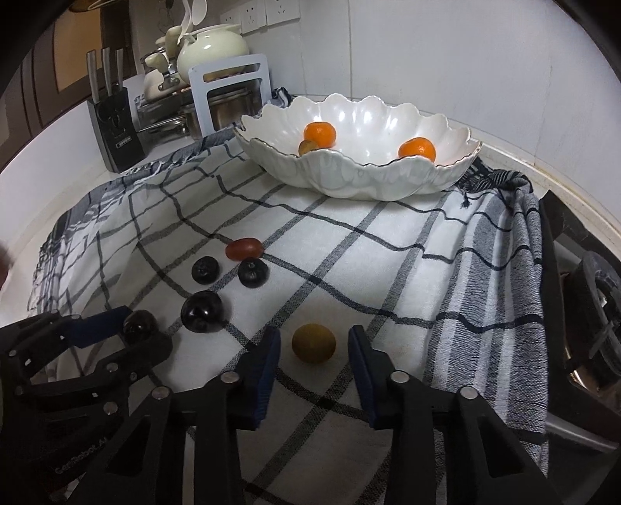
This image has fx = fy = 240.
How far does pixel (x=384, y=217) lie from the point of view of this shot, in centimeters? Roughly 20.7 cm.
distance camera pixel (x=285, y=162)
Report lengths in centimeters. Maybe 17.7 cm.
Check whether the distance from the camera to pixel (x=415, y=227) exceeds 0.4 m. no
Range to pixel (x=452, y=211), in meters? It's roughly 0.211 m from the lens.
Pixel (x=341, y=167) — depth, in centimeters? I'd say 15.6 cm.
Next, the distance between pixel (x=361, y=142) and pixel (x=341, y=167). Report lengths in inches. My estimate is 8.0 in.
